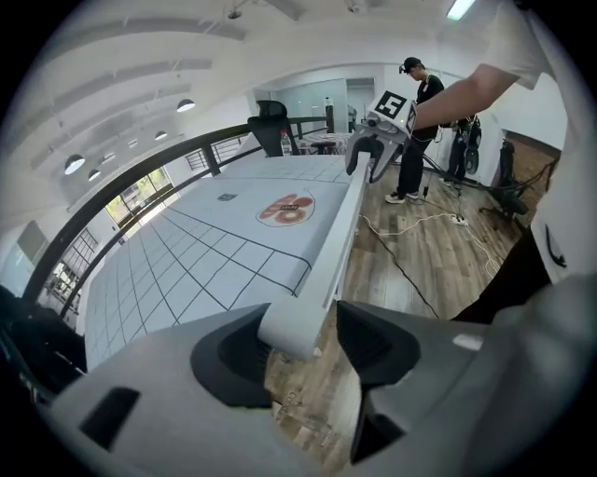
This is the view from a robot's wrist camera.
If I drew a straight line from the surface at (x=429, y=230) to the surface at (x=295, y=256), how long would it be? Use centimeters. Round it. I'd say 165 centimeters.
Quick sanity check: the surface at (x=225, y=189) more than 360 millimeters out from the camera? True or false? true
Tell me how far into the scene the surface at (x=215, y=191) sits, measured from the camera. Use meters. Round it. Close to 0.53 meters.
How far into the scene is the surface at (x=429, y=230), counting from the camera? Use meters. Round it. Estimated at 1.18 meters.
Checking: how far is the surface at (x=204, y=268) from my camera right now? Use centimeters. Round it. 22 centimeters, roughly.
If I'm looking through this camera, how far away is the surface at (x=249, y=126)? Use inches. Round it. Somewhere near 33 inches.
